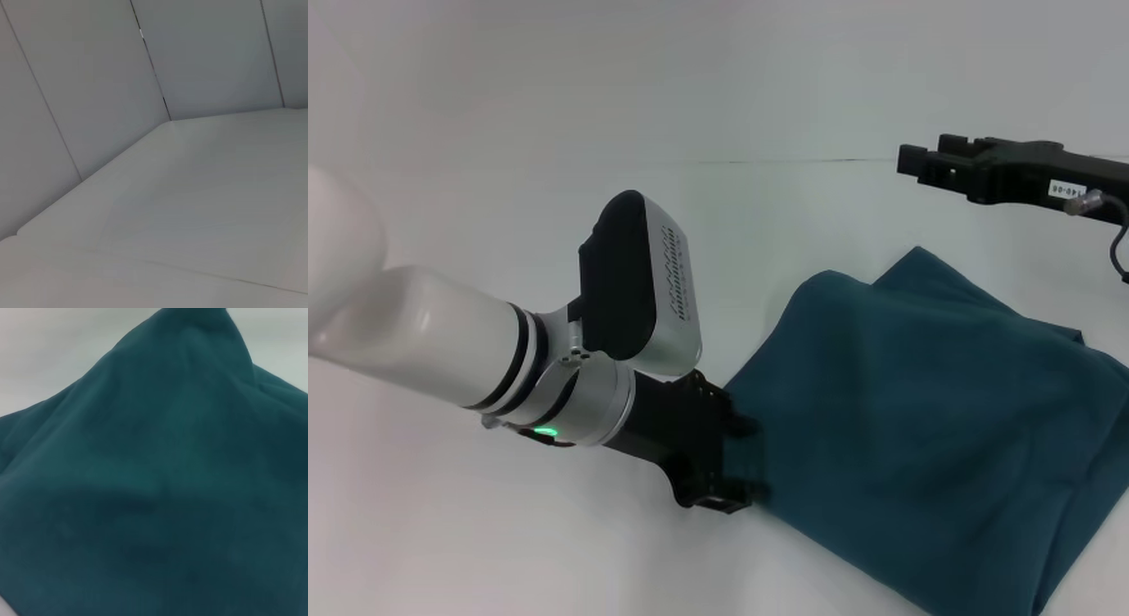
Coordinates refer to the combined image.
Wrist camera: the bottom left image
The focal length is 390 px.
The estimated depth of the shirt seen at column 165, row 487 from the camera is 9 inches.
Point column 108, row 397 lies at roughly 10 inches from the camera.
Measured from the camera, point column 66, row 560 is 9 inches away.
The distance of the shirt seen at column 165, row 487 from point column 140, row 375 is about 3 inches.
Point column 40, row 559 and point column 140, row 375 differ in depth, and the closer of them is point column 40, row 559.
